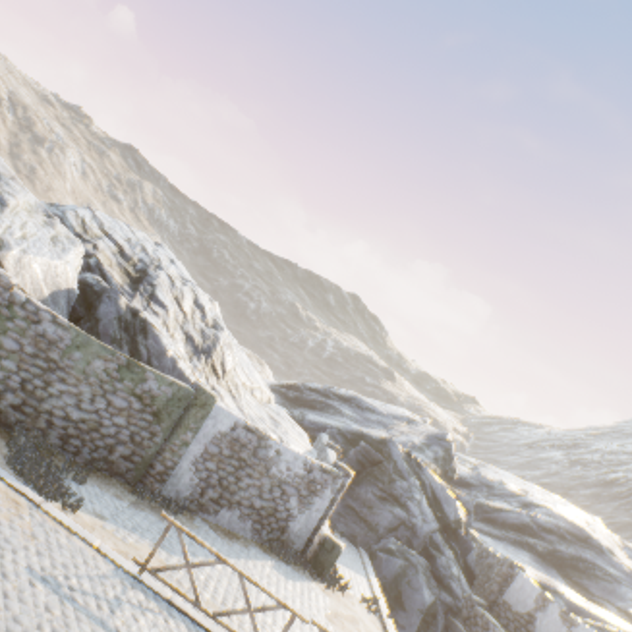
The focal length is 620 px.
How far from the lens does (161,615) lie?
11.6 metres

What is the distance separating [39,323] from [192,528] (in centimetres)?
681

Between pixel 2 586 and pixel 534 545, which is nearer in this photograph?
pixel 2 586

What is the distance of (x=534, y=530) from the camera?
37.2 metres

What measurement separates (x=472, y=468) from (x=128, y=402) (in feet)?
107

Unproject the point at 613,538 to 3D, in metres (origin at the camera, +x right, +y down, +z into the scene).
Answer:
(17.94, 13.34, 41.66)

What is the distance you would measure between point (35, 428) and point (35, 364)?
1.65 metres

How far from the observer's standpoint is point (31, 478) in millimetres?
12859

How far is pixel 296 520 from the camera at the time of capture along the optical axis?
2010 centimetres

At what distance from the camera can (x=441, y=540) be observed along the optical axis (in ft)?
96.2

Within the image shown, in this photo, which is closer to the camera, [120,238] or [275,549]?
[275,549]

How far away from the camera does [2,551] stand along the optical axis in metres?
10.1

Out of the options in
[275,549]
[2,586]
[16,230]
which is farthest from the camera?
[275,549]

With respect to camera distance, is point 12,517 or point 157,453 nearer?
point 12,517

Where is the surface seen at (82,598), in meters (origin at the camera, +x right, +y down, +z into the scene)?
(-3.92, 4.61, 10.38)

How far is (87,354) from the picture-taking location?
15.4m

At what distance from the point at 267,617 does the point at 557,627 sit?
14.9m

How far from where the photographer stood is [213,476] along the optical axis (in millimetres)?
18148

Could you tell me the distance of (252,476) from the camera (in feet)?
61.8

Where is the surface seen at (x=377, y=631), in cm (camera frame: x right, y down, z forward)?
(162, 892, 1903)

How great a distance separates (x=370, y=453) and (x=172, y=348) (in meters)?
14.0

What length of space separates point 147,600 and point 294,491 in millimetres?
8360

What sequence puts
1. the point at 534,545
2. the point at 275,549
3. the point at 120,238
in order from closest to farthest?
the point at 275,549 < the point at 120,238 < the point at 534,545
